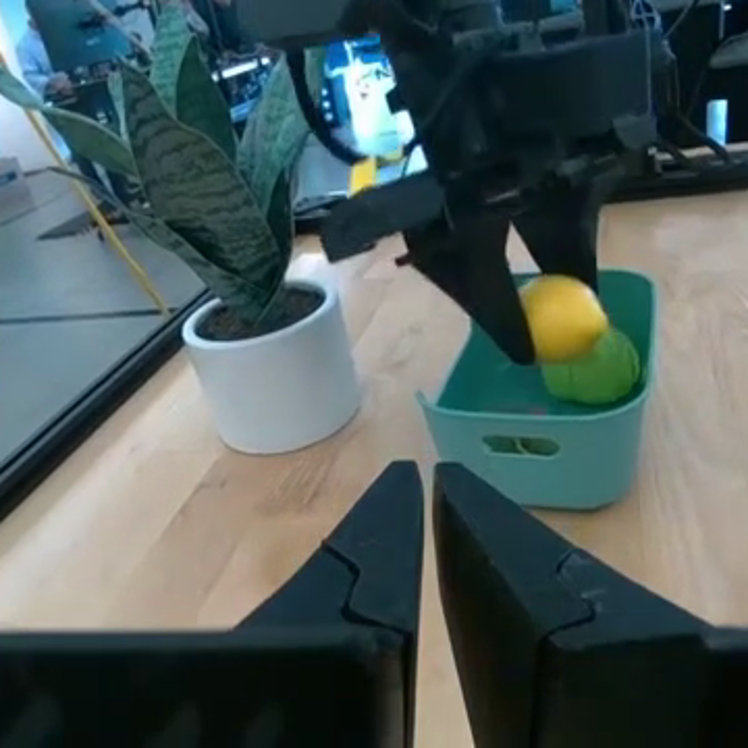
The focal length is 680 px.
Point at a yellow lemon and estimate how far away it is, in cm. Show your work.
Pixel: (564, 312)
Endpoints: (555, 274), (577, 357)
Size in pixels = √((577 - 555)² + (357 - 274)²) = 86 px
Physical size ≈ 4.1 cm
Distance = focal length × physical size / size in pixels = 680 × 4.1 / 86 = 32.4 cm
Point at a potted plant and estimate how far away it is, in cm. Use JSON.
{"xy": [264, 333], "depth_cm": 39.2}
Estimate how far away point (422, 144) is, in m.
0.302
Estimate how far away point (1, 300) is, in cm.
363.4
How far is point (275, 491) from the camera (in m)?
0.368
